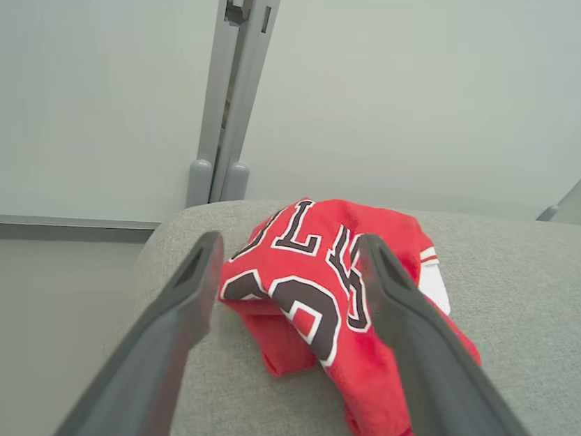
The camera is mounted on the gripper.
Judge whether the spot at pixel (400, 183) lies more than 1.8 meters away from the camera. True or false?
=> false
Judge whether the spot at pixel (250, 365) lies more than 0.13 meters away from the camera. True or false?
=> true
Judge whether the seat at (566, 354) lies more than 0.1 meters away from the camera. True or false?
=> true
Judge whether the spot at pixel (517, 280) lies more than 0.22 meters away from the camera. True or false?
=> true
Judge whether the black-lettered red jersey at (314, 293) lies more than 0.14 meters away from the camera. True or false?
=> true
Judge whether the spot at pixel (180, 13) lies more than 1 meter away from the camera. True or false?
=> false
